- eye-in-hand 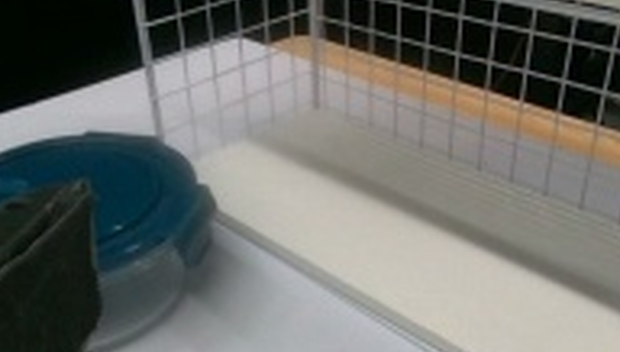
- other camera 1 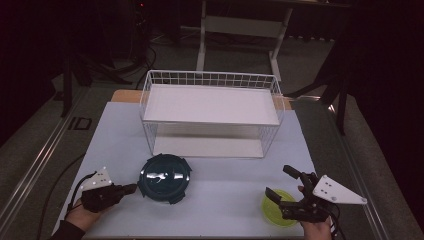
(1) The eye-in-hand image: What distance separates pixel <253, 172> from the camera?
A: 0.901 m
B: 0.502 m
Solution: B
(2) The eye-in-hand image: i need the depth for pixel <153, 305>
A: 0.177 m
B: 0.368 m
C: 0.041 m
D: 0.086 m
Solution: B
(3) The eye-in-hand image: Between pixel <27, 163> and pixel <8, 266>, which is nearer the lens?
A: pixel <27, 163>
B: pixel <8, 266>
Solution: B
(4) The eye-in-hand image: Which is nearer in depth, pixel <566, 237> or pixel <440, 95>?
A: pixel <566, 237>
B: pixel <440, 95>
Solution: A
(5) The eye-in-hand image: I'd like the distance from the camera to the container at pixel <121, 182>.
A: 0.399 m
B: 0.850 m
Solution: A
